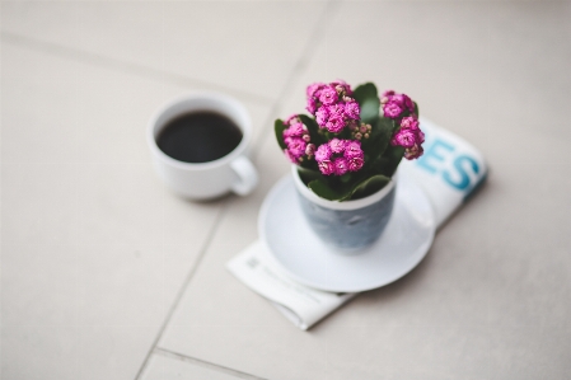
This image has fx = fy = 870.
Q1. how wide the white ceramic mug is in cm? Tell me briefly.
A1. About 9.9 cm across.

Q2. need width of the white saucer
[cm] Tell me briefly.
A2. Looks like 15.5 cm.

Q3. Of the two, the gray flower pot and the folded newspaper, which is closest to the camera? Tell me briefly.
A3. The gray flower pot is nearer the lens.

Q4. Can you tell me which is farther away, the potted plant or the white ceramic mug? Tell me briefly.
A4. The white ceramic mug lies farther out.

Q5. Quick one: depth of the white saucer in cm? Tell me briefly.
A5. Roughly 78.9 cm from the viewpoint.

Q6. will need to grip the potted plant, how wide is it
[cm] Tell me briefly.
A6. I'd estimate 13.3 cm.

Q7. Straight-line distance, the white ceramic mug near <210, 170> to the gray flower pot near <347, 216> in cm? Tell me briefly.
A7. Close to 15.0 cm.

